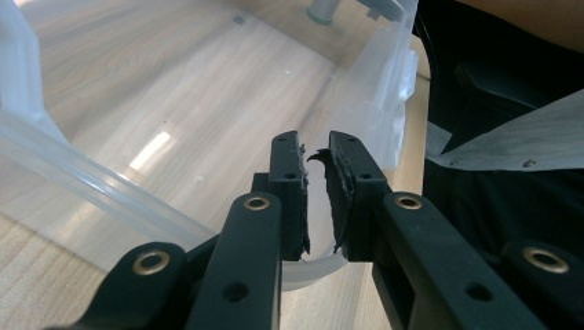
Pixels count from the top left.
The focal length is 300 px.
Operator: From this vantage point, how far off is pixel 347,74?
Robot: 0.340 m
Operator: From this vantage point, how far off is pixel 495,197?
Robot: 0.288 m
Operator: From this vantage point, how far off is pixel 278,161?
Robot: 0.097 m
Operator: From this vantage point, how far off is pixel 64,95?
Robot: 0.199 m
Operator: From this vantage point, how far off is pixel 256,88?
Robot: 0.278 m
